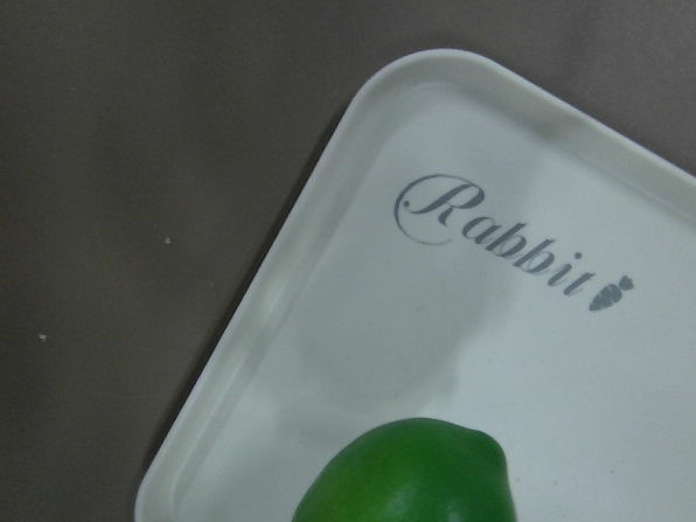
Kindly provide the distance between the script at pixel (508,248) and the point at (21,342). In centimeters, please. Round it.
19 cm
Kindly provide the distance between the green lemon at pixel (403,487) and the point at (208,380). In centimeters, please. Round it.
10 cm
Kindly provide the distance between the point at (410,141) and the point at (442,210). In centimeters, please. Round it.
3 cm
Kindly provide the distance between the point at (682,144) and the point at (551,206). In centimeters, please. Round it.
5 cm
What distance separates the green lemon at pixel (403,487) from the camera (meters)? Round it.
0.13 m
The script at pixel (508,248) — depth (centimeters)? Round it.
20 cm
